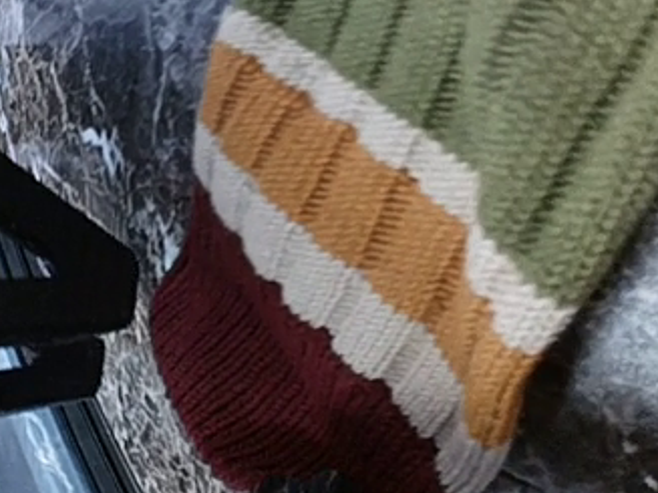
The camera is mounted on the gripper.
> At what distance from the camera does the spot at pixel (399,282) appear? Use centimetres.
8.7
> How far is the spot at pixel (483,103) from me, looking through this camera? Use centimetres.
7.0
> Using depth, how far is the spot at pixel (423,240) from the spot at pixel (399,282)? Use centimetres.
0.7
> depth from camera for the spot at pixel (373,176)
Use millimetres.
88
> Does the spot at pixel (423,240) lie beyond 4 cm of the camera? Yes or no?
Yes
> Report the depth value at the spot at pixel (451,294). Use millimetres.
82
